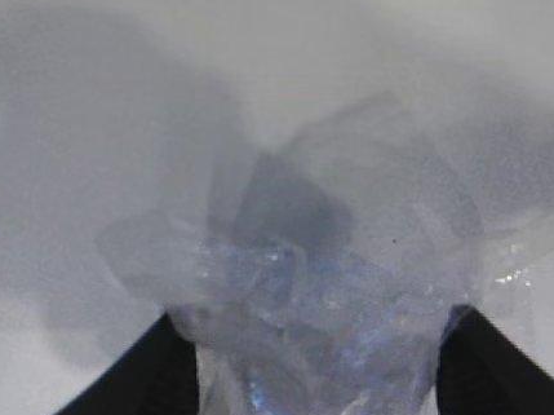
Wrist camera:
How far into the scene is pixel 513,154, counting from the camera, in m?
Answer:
0.141 m
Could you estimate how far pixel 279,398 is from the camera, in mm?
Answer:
139 mm
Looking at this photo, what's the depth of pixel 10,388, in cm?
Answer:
13.8 cm
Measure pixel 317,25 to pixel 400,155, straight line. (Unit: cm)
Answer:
3.4 cm
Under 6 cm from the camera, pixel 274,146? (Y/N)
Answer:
N
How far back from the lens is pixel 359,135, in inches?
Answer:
5.4 in
